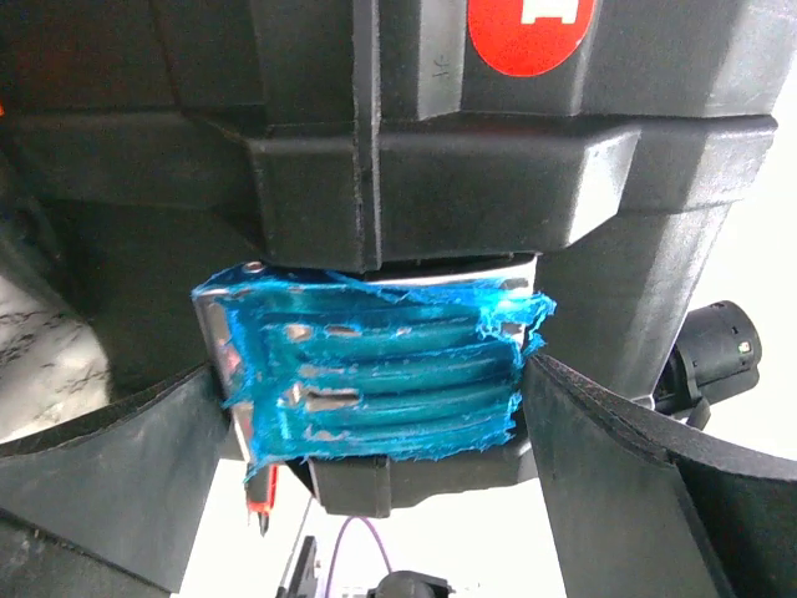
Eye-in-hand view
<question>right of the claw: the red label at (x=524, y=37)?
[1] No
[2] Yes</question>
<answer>[2] Yes</answer>
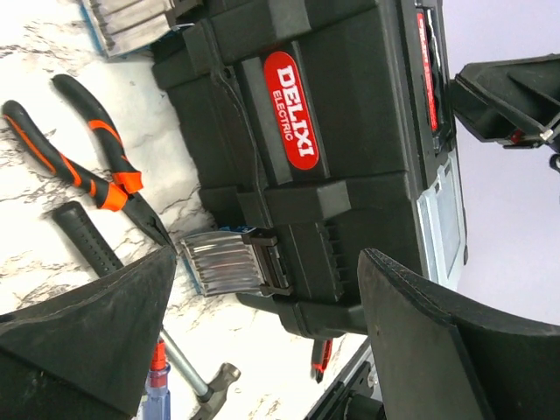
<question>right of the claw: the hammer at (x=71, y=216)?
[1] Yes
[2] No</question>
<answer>[2] No</answer>
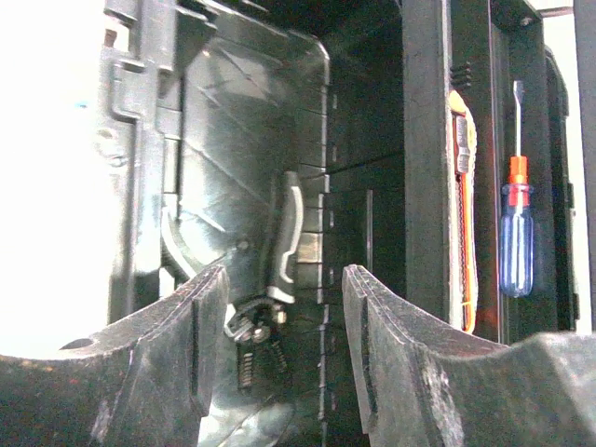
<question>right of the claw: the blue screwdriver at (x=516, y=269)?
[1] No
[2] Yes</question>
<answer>[2] Yes</answer>
